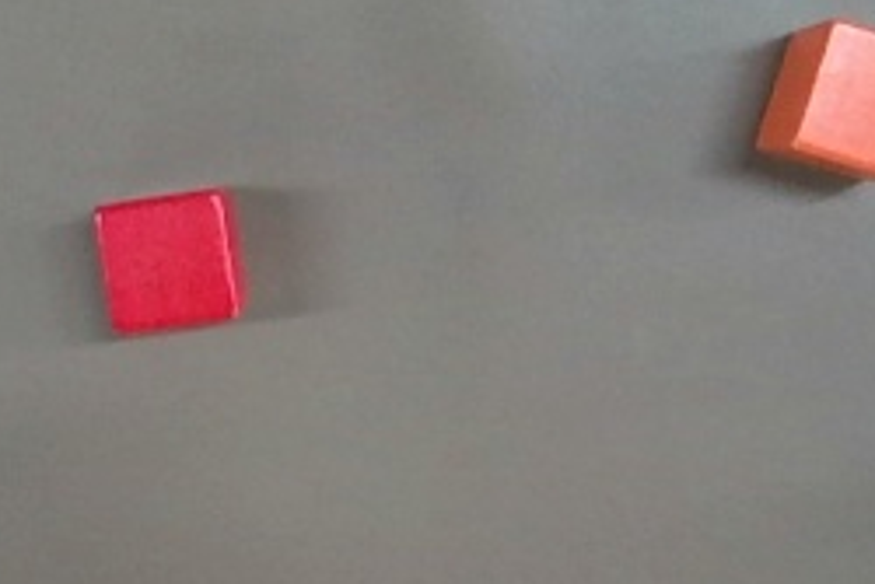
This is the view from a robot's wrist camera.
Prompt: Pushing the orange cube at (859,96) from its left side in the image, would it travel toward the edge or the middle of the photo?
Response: the edge

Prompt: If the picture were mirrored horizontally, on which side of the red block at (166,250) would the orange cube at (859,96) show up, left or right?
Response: left

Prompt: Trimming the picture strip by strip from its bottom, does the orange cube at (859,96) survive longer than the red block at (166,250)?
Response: yes

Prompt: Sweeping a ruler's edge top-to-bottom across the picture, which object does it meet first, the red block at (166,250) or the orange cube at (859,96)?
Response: the orange cube

